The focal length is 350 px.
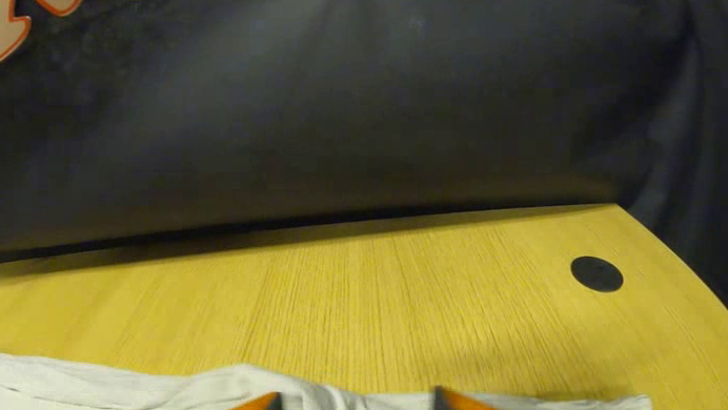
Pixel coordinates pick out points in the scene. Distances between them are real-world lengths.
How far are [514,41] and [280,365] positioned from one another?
0.359 metres

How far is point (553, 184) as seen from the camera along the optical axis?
33.5 centimetres

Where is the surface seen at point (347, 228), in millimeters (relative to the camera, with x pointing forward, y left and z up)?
(363, 17, -29)

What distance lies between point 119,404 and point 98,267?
25.3 cm

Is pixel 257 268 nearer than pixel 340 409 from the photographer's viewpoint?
No

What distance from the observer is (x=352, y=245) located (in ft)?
1.093

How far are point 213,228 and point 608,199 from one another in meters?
0.482

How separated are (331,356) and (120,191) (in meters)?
0.277

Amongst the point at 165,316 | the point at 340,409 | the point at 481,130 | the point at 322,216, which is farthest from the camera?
the point at 322,216

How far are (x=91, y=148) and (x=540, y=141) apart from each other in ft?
1.467

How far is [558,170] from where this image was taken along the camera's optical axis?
1.068 feet

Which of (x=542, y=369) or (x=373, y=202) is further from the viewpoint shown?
(x=373, y=202)

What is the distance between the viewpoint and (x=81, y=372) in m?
0.168

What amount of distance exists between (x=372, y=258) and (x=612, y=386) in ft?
0.787

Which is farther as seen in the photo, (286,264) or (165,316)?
(286,264)

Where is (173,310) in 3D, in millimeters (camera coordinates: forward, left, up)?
(255, 173, -102)

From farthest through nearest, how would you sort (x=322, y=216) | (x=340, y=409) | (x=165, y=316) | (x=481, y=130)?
1. (x=322, y=216)
2. (x=481, y=130)
3. (x=165, y=316)
4. (x=340, y=409)

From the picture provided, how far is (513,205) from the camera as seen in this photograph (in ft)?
1.168

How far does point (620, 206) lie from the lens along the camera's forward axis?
365 mm

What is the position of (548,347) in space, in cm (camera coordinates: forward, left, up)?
(18.7, -13.0, -10.5)

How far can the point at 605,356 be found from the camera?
0.167 m

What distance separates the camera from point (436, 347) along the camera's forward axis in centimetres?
20.4

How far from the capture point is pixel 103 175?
266 mm
